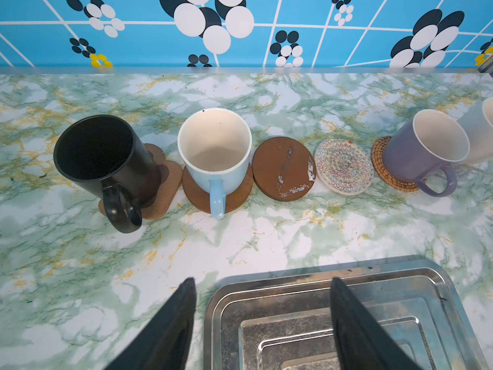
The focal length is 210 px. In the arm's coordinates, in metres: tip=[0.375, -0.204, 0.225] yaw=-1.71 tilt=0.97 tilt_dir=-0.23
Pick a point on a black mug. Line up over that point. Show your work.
Black mug: at (102, 158)
Where the gripper would land: (239, 290)
Error right in the picture: about -0.192 m
Error up in the picture: about 0.149 m
Picture right, in the arm's axes = (cos(yaw), sin(yaw)) = (cos(-1.71), sin(-1.71)) = (-0.139, -0.990)
Picture up, in the arm's axes = (-sin(yaw), cos(yaw)) = (0.990, -0.139)
Move = error right * picture right + error up * picture up = -0.192 * (-0.139, -0.990) + 0.149 * (0.990, -0.139) = (0.174, 0.169) m
New position = tip + move = (0.375, -0.204) + (0.174, 0.169) = (0.549, -0.035) m
Distance to move = sqrt(0.174^2 + 0.169^2) = 0.243 m
Lined up to begin with (within 0.02 m)? 0.243 >= 0.02, so no
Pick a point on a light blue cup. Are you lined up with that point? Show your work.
Light blue cup: at (214, 138)
Where the gripper would land: (239, 290)
Error right in the picture: about -0.044 m
Error up in the picture: about 0.172 m
Picture right, in the arm's axes = (cos(yaw), sin(yaw)) = (cos(-1.71), sin(-1.71)) = (-0.139, -0.990)
Picture up, in the arm's axes = (-sin(yaw), cos(yaw)) = (0.990, -0.139)
Move = error right * picture right + error up * picture up = -0.044 * (-0.139, -0.990) + 0.172 * (0.990, -0.139) = (0.176, 0.020) m
New position = tip + move = (0.375, -0.204) + (0.176, 0.020) = (0.551, -0.184) m
Distance to move = sqrt(0.176^2 + 0.020^2) = 0.177 m
Lined up (within 0.02 m)? 0.177 >= 0.02, so no
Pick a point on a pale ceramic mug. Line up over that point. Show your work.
Pale ceramic mug: at (440, 146)
Where the gripper would land: (239, 290)
Error right in the picture: about 0.323 m
Error up in the picture: about 0.194 m
Picture right, in the arm's axes = (cos(yaw), sin(yaw)) = (cos(-1.71), sin(-1.71)) = (-0.139, -0.990)
Picture up, in the arm's axes = (-sin(yaw), cos(yaw)) = (0.990, -0.139)
Move = error right * picture right + error up * picture up = 0.323 * (-0.139, -0.990) + 0.194 * (0.990, -0.139) = (0.147, -0.347) m
New position = tip + move = (0.375, -0.204) + (0.147, -0.347) = (0.522, -0.551) m
Distance to move = sqrt(0.147^2 + (-0.347)^2) = 0.377 m
Lined up to begin with (within 0.02 m)? 0.377 >= 0.02, so no
